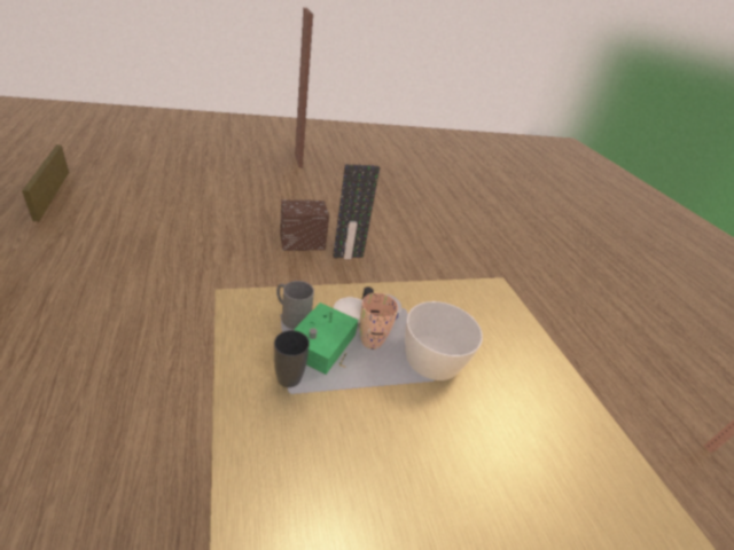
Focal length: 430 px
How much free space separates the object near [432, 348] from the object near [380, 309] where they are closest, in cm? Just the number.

2.7

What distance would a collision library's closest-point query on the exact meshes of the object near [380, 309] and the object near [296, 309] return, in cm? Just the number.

12.4

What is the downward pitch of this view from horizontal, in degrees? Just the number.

37

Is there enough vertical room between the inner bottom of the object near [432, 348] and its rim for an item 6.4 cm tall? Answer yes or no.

Yes

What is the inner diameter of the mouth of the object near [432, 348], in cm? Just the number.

18.0

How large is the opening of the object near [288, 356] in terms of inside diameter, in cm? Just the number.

7.1

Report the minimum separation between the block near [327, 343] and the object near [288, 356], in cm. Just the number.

1.7

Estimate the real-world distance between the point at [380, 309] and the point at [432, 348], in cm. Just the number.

17.3

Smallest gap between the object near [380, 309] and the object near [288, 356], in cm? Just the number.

15.7

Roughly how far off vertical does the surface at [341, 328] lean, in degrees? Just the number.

89

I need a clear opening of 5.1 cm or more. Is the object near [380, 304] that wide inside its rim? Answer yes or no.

Yes

